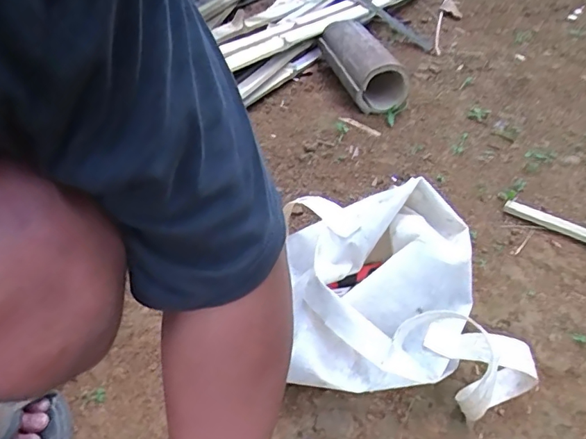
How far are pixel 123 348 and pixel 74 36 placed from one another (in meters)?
0.46

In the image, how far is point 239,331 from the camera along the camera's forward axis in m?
0.28

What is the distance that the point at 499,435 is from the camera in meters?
0.50

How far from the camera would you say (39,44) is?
15.2 centimetres

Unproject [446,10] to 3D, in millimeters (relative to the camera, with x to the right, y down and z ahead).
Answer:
(467, -633, 1507)

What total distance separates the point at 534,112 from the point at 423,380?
2.419 ft

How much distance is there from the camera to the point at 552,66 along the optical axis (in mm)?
1201

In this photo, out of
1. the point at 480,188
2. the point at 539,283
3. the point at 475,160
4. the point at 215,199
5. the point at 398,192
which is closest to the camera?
the point at 215,199

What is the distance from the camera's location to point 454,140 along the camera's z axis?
0.90 meters

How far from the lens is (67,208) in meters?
0.20

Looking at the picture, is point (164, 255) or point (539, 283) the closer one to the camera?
point (164, 255)

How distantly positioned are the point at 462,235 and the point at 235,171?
389 millimetres

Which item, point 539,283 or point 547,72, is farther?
point 547,72

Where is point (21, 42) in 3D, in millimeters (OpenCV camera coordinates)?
(-81, -53, 148)

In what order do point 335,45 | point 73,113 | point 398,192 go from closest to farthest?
point 73,113 < point 398,192 < point 335,45

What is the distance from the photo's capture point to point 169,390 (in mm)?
318

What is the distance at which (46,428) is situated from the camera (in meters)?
0.47

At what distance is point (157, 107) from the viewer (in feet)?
0.64

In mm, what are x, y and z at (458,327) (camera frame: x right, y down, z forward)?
(172, 112, 517)

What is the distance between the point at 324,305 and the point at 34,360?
0.962 ft

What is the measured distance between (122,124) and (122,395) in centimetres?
41.1

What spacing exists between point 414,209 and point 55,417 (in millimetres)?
441

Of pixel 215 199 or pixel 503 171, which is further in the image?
pixel 503 171
